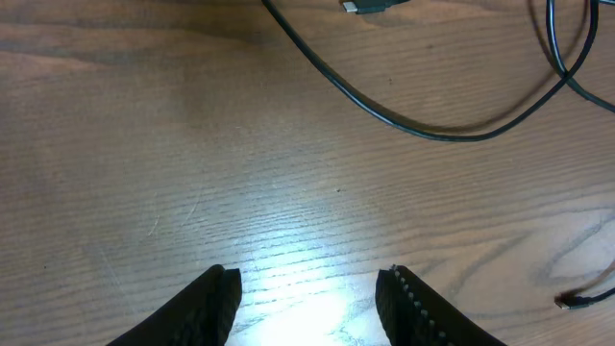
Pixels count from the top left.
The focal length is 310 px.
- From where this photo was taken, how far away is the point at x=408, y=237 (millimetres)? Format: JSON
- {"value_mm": 242}
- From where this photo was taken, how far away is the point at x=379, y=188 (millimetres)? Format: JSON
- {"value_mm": 230}
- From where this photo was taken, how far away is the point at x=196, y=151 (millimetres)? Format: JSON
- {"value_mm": 198}
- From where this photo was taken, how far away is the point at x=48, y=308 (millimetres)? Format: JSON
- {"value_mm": 194}
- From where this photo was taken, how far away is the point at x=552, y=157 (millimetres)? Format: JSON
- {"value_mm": 259}
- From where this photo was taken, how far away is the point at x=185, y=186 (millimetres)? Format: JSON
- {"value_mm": 200}
